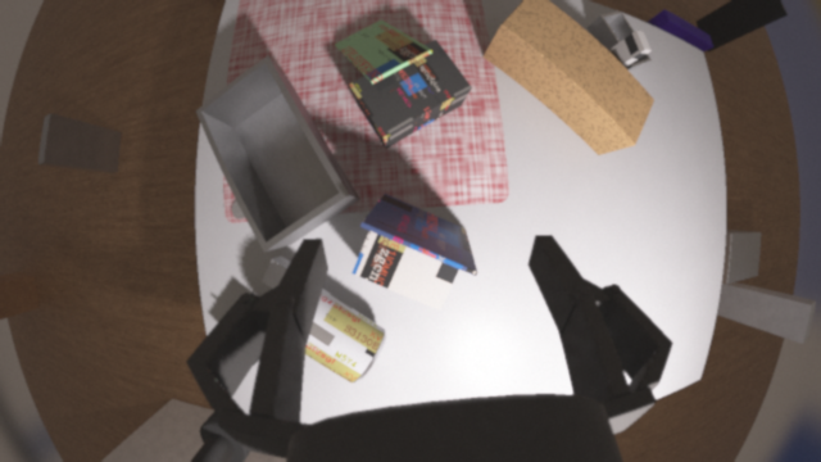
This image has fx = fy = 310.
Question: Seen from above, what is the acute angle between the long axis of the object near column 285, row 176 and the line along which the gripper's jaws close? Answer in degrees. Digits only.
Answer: 59

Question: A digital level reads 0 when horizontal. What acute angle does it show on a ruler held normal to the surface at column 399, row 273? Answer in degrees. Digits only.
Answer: 90

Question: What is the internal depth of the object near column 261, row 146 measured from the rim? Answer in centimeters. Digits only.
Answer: 7.7

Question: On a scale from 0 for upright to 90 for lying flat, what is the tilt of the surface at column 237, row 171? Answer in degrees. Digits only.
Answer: 0

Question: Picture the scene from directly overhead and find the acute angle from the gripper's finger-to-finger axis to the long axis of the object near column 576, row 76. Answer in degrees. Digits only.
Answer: 37

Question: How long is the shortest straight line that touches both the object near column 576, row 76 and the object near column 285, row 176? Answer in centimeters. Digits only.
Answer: 22.9

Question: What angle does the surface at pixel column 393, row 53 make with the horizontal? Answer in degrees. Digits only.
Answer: 34

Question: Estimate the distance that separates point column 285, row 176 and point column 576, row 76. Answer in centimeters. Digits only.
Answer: 35.5

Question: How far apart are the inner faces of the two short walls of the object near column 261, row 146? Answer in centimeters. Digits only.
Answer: 16.3

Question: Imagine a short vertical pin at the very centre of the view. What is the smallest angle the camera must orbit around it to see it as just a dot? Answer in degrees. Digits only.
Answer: 4

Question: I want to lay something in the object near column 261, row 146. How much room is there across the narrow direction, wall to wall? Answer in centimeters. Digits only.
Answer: 8.6

